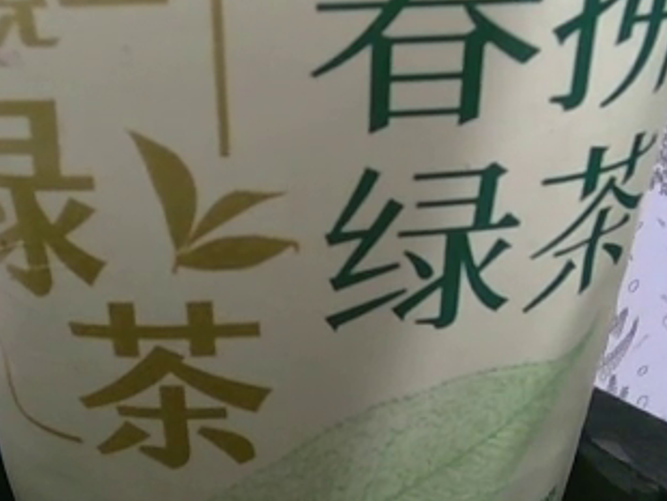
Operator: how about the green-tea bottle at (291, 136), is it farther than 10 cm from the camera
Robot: No.
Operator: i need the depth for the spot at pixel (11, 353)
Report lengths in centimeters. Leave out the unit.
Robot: 6.5
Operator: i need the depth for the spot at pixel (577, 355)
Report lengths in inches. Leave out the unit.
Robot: 2.9
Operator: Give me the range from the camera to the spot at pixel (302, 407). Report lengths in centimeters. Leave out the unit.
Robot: 6.3
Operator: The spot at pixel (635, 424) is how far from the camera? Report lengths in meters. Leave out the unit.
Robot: 0.098
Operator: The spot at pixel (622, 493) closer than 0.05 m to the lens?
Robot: No.
